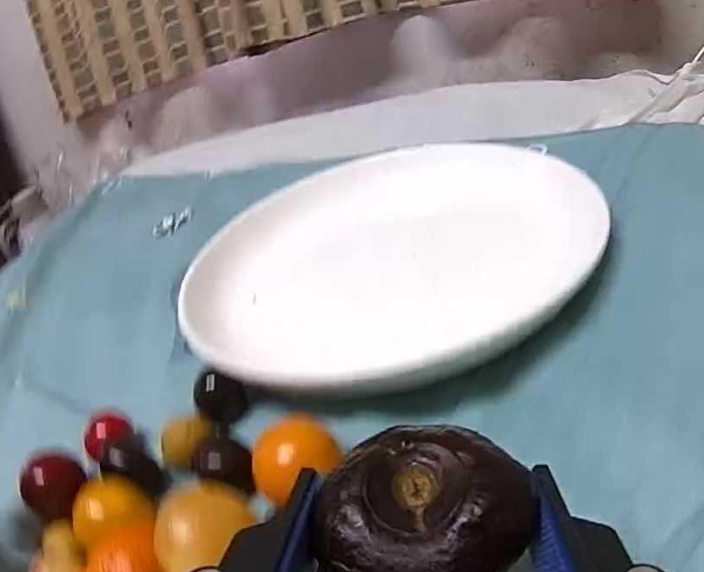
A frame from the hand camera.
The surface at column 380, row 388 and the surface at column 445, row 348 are 3.7 centimeters apart.
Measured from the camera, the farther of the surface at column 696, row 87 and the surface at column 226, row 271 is the surface at column 696, row 87.
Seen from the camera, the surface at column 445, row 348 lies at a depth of 20.5 centimeters.
